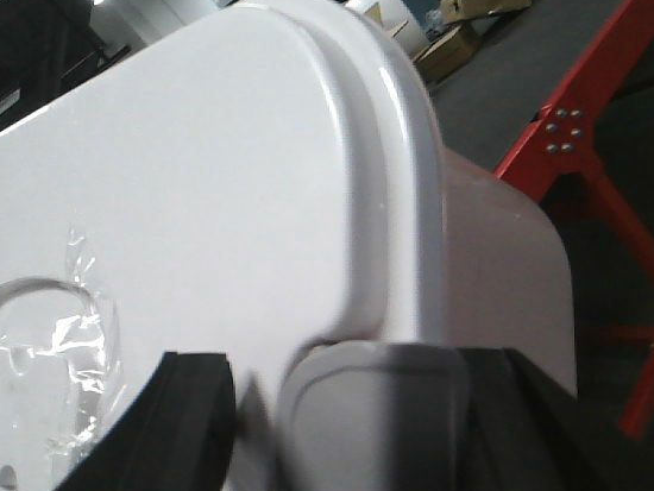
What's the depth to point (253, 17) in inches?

6.0

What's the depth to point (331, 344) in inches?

4.6

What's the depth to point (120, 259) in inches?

6.5

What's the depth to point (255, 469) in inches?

4.2

